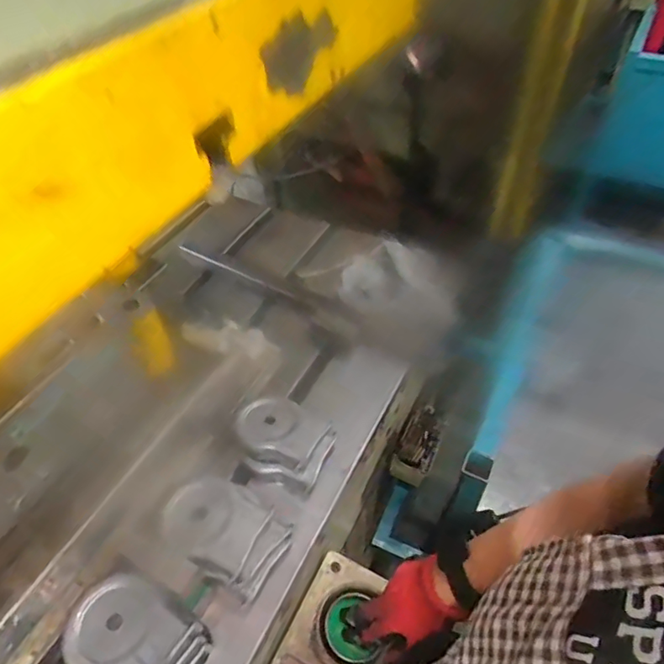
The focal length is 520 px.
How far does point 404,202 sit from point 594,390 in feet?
2.12

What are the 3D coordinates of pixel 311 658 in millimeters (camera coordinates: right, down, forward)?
(-24, 384, 614)

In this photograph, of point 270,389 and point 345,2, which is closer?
point 345,2

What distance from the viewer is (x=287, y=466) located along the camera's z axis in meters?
0.68

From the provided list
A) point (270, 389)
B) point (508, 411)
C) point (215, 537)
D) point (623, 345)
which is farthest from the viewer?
point (508, 411)

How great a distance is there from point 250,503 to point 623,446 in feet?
3.29

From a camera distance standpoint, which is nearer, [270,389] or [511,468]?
[270,389]

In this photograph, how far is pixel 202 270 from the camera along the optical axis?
100.8 centimetres

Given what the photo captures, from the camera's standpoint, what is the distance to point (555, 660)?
247 millimetres

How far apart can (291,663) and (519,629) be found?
429 mm

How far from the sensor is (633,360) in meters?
1.13

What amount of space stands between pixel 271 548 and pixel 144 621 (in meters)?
0.14

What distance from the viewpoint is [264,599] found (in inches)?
23.72

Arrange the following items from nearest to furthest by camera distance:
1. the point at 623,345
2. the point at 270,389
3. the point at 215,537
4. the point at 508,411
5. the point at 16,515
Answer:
the point at 16,515
the point at 215,537
the point at 270,389
the point at 623,345
the point at 508,411

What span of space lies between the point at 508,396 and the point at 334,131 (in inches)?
29.23

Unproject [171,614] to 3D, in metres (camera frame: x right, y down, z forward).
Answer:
(-0.164, 0.287, 0.530)

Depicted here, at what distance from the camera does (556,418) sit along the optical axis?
1.25 metres

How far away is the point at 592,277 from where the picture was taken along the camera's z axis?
1.00 m

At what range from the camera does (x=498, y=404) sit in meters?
1.25

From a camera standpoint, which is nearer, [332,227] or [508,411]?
[332,227]

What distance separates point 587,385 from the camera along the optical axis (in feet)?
3.95

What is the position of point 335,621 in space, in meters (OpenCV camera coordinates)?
(0.004, 0.341, 0.614)

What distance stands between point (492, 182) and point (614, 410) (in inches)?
27.59
